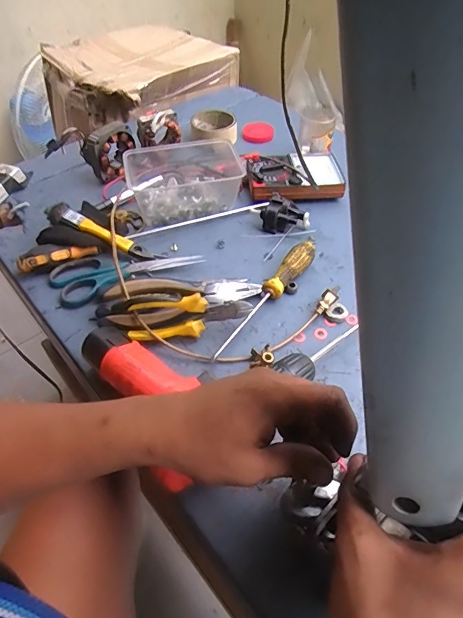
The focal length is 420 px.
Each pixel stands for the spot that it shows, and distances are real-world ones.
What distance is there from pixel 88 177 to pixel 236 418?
63.8 cm

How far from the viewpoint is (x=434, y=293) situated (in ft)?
0.564

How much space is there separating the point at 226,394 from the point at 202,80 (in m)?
0.939

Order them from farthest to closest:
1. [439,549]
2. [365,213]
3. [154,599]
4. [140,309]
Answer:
[154,599]
[140,309]
[439,549]
[365,213]

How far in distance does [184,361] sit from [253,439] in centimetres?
22.6

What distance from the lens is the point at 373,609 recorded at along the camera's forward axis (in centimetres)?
22.7

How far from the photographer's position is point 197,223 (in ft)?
2.115

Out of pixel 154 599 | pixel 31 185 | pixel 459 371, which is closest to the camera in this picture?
pixel 459 371

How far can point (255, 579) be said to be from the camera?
34.5cm

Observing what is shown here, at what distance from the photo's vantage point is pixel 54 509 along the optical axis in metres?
0.481

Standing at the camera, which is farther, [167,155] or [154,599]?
[154,599]

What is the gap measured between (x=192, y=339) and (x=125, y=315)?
0.276ft

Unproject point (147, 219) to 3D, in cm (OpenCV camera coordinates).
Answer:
(-13.0, -13.8, 65.3)

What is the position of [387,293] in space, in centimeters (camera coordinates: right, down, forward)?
(6.6, -0.7, 17.9)

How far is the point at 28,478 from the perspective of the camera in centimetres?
28.4

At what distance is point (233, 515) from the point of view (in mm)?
382

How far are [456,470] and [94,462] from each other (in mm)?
218

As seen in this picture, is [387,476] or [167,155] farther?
[167,155]

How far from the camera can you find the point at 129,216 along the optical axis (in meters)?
0.645

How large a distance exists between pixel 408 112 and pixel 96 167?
645 millimetres

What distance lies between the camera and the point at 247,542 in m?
0.367

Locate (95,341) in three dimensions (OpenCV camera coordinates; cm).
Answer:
(-14.5, 3.4, 45.1)

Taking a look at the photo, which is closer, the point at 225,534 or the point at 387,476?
the point at 387,476
